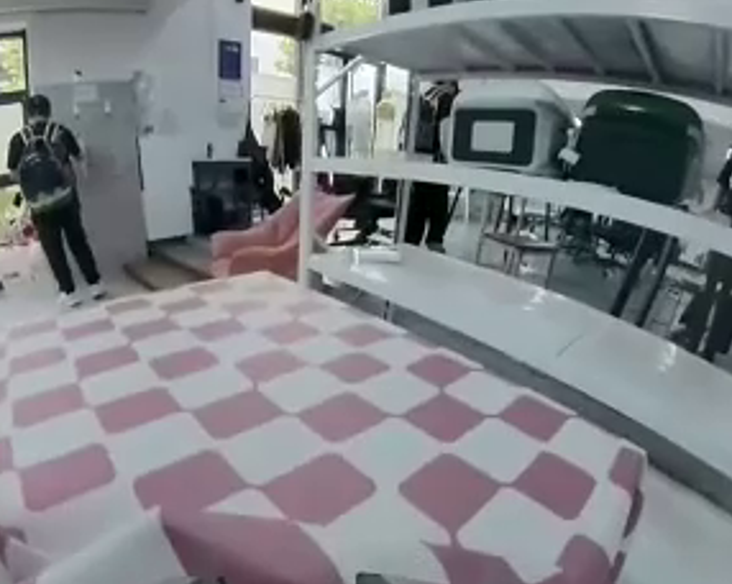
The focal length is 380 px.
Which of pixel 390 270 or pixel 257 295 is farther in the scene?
pixel 390 270

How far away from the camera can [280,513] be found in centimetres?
25.9

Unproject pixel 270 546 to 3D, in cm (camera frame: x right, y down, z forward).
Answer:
(-6.4, 17.8, 22.8)

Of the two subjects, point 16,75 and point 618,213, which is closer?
point 618,213

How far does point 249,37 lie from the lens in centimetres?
423.7

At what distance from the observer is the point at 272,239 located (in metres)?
2.462

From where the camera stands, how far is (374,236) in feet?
11.101

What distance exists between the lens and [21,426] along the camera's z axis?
29.4 centimetres

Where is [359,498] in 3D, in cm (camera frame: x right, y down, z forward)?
(-0.1, 16.7, 28.8)

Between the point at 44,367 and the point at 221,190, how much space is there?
13.822 feet

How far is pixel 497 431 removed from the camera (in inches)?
15.84

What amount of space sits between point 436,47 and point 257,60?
4116mm

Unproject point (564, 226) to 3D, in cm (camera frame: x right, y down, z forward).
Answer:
(228.3, -80.6, 447.8)

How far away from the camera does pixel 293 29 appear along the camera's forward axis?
15.291 feet

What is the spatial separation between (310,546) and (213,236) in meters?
2.370

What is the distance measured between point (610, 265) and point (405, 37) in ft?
12.967

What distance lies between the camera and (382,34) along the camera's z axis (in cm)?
114.3

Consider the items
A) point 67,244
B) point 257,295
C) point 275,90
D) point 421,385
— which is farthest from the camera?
point 275,90

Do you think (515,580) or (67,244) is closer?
(515,580)

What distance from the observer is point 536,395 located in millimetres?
487

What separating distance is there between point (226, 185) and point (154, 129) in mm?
1010

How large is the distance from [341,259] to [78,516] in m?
1.351

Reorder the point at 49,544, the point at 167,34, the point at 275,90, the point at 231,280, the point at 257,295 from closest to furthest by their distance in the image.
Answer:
the point at 49,544
the point at 257,295
the point at 231,280
the point at 167,34
the point at 275,90
